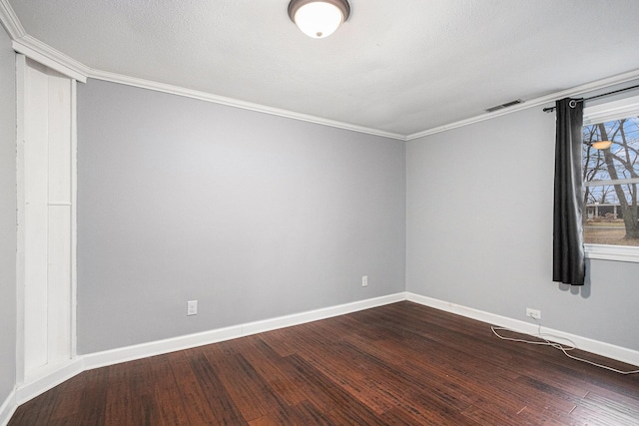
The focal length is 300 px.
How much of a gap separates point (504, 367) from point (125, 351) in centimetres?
320

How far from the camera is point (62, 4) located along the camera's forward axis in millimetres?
1700

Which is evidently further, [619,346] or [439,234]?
[439,234]

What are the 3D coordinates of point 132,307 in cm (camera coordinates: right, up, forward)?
(-163, -82, 261)

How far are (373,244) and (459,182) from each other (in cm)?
139

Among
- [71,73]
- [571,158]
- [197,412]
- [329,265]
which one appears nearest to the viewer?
[197,412]

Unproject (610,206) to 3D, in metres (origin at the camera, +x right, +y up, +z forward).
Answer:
(2.69, 0.06, 2.77)

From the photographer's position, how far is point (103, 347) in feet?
8.19

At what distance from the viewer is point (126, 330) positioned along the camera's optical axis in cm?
259

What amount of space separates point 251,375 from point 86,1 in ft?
8.78

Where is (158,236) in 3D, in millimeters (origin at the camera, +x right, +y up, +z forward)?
(-1470, -218, 2736)

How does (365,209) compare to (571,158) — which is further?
(365,209)

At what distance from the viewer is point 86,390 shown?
7.04 ft

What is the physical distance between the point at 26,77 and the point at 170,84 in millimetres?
965

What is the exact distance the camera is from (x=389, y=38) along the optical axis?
203 cm

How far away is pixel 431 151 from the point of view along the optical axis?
4227 mm

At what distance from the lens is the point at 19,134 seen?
2.02 meters

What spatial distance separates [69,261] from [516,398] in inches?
136

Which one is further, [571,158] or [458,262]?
[458,262]

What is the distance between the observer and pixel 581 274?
2725 mm

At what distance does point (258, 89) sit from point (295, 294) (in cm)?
226

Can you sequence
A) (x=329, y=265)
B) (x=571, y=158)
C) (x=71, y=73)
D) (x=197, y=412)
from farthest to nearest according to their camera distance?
(x=329, y=265) → (x=571, y=158) → (x=71, y=73) → (x=197, y=412)

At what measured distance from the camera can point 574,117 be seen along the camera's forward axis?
9.10 feet
